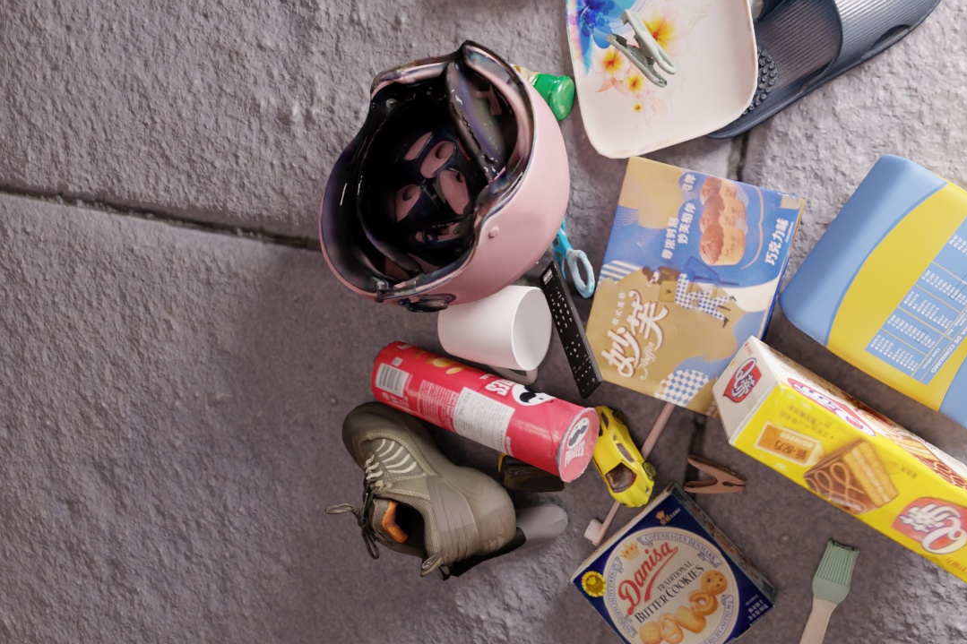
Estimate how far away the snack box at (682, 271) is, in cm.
74.3
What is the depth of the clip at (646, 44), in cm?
71.0
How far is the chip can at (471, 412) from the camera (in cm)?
81.0
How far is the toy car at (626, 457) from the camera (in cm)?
79.5
